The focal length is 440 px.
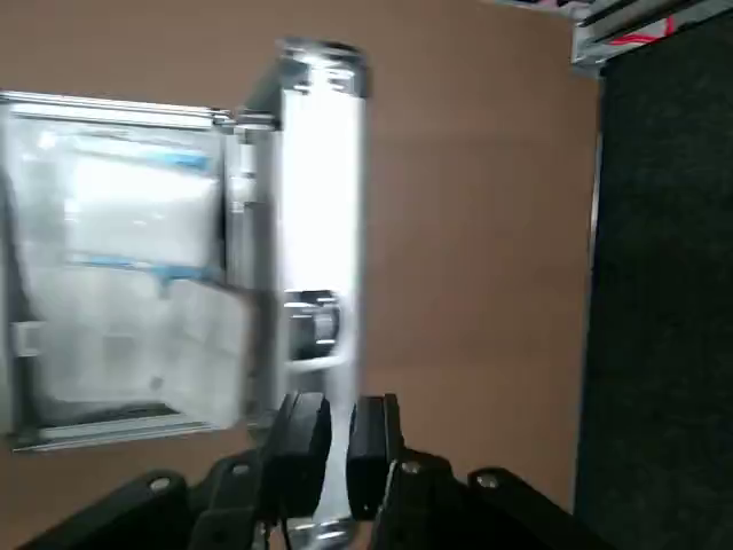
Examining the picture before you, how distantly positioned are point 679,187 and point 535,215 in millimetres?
174

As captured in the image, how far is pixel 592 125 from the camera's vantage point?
58.0cm

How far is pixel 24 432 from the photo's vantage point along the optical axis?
0.316m

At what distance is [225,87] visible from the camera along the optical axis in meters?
0.434

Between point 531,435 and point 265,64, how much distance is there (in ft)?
1.889

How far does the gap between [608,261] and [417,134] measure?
34.4cm

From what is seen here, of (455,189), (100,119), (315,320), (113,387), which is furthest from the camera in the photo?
(455,189)

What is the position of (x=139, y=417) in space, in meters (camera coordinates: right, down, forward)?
(-0.185, 0.111, 0.352)

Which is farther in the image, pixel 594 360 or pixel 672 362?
pixel 594 360

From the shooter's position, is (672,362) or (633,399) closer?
(672,362)

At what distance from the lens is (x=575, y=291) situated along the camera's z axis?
0.609 m

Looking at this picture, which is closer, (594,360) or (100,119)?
(100,119)

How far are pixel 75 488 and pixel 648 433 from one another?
2.227 ft

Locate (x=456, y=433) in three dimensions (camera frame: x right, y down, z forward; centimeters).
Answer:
(11.2, 20.1, 57.6)

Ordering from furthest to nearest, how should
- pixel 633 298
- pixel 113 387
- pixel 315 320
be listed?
1. pixel 633 298
2. pixel 113 387
3. pixel 315 320

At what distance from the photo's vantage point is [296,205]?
192mm

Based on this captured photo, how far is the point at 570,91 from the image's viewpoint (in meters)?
0.562

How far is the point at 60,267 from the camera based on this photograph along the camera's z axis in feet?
1.082

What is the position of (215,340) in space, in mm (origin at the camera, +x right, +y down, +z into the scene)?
(-115, 46, 330)

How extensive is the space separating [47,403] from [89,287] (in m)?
0.092

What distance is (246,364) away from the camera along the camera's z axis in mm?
332

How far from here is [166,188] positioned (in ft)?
1.107
